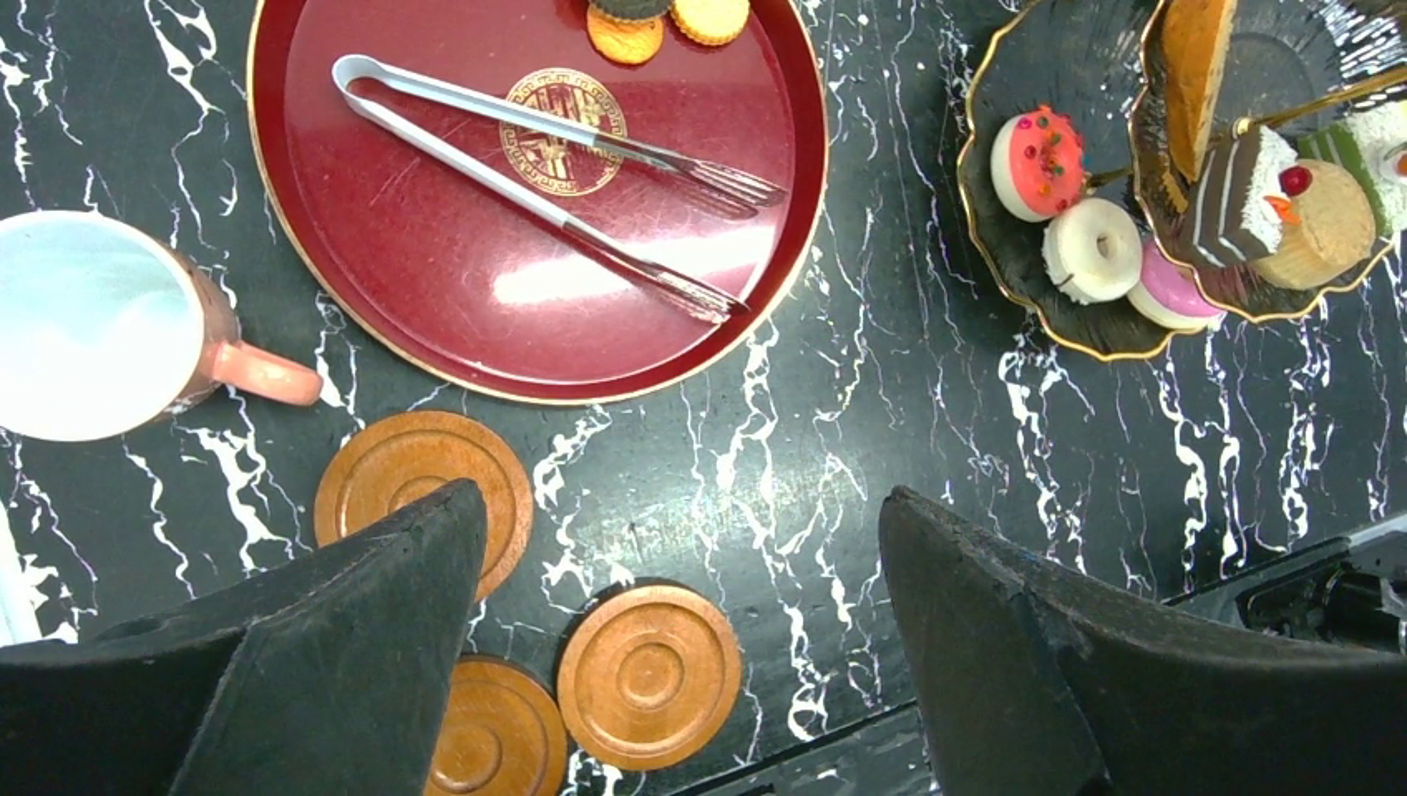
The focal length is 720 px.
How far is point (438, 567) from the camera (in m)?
0.121
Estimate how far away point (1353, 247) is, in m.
0.362
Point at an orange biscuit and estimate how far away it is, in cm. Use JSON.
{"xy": [628, 42], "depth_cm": 40.0}
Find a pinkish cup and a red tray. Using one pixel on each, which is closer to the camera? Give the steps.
Pinkish cup: pixel (125, 347), depth ≈ 33.5 cm
Red tray: pixel (452, 274), depth ≈ 38.3 cm
Compare the depths: 33.5 < 38.3
Closer: pinkish cup
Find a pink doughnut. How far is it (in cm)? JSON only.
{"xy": [1165, 297], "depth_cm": 46.3}
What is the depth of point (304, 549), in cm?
37.0
